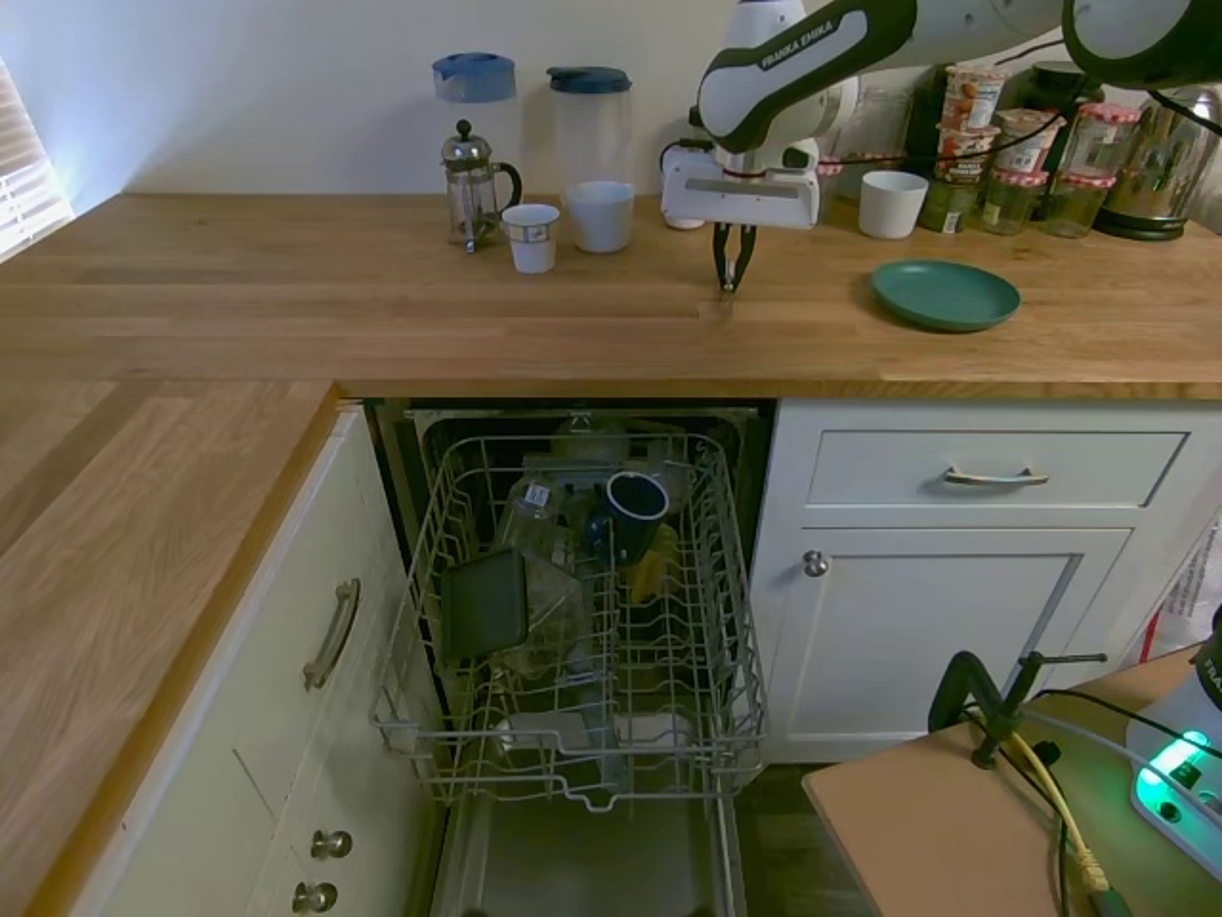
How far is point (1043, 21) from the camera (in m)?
0.573
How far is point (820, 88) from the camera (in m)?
0.687
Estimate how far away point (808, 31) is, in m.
0.665
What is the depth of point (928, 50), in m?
0.624
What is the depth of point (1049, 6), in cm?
55.7
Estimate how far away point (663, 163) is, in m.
0.958
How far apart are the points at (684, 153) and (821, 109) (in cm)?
20.6
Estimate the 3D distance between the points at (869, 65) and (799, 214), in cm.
30.7
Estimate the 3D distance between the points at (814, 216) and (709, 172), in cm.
14.3
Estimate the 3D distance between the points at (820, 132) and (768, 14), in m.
0.135
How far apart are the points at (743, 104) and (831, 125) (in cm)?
12.7
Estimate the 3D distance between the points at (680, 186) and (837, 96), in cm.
22.9
